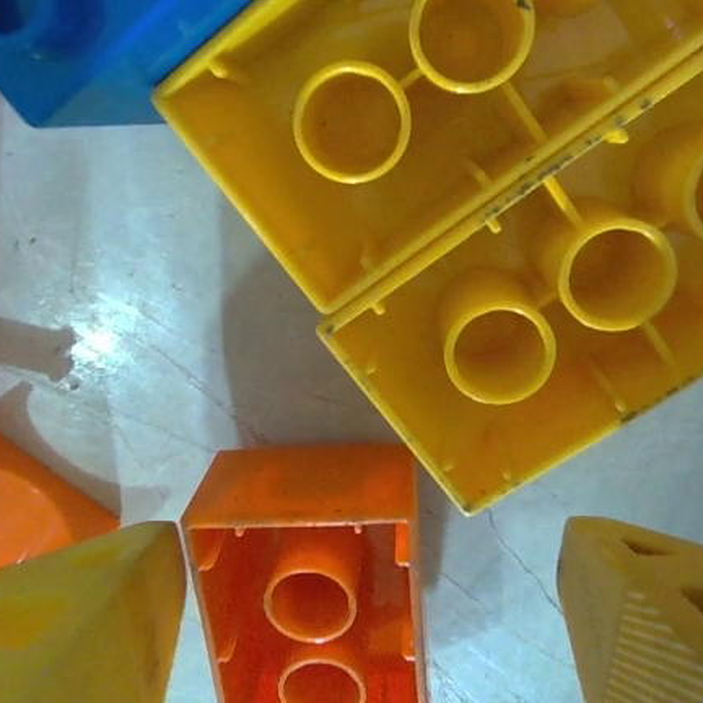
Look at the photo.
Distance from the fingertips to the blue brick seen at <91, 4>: 7.7 centimeters.
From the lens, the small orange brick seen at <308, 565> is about 8.8 centimeters away.
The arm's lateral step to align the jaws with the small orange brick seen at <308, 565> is 0.9 centimeters to the left.
